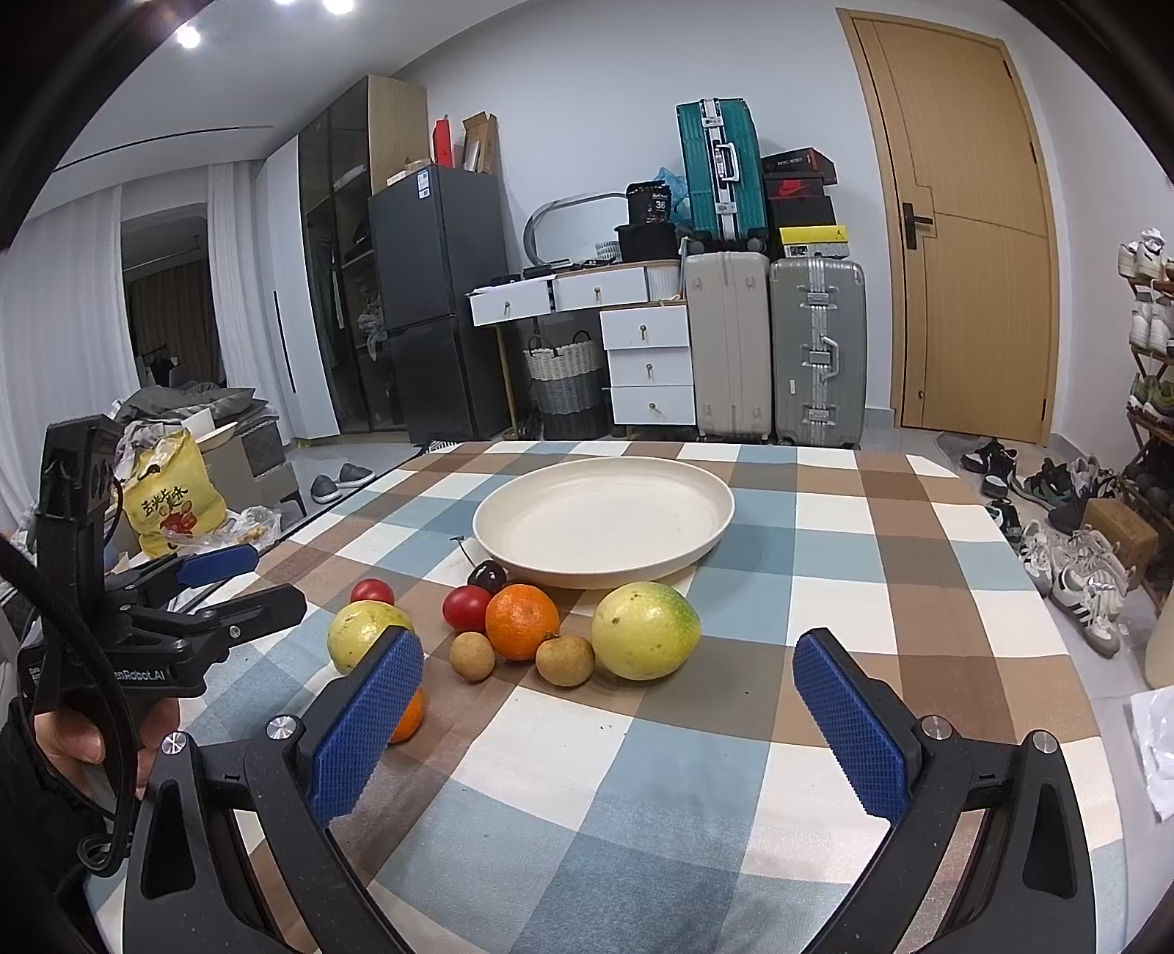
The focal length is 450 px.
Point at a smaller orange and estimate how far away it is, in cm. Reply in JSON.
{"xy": [519, 617], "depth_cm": 26.1}
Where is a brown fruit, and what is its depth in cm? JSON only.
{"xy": [470, 654], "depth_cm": 25.3}
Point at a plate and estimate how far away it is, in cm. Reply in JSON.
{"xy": [605, 521], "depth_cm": 42.3}
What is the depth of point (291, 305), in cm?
271.0
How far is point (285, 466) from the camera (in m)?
1.75
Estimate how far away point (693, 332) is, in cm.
180.2
